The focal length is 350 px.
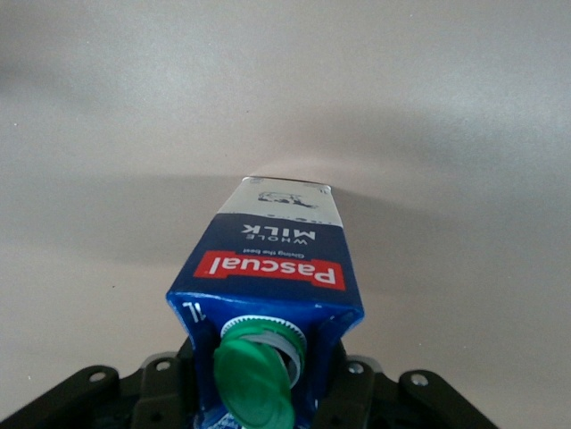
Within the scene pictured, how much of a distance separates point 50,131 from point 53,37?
0.233ft

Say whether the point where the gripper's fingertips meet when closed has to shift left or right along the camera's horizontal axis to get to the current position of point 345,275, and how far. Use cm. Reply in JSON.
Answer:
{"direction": "right", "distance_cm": 3.2}

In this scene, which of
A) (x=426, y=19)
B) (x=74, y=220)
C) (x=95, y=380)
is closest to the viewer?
(x=95, y=380)

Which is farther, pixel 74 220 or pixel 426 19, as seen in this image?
pixel 74 220

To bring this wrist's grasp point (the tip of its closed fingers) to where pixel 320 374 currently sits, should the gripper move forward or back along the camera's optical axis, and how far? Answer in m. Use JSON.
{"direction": "back", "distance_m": 0.046}

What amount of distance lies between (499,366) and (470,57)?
30.3cm

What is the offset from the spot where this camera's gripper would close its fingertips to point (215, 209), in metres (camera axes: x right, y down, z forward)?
(-0.053, -0.070, 0.138)

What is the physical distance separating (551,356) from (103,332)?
45.6 cm

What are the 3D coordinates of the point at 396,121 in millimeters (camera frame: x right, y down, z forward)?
(87, -78, 278)

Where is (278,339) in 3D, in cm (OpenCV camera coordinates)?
(-0.3, 3.8, 10.9)

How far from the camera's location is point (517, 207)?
11.85 inches

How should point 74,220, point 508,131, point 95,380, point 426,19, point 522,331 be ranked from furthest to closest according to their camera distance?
point 522,331 > point 74,220 > point 508,131 > point 426,19 > point 95,380

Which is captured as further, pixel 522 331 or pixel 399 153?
pixel 522 331

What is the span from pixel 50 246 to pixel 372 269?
0.973 ft

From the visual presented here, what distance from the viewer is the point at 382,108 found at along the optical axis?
0.275 meters

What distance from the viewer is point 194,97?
27.3 cm

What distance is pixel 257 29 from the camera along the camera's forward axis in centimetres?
25.7

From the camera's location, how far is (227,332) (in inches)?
4.49

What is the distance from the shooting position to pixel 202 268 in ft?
0.418

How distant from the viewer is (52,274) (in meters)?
0.323

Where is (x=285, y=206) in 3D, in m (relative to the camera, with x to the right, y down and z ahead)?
(-0.001, -0.007, 0.210)

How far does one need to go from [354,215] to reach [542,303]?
0.208 metres

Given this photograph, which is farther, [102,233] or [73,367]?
[73,367]

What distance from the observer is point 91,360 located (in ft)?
1.165

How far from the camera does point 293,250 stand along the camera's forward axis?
0.489ft

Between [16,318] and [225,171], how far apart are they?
261mm

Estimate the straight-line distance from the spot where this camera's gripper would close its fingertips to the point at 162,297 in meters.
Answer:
0.200
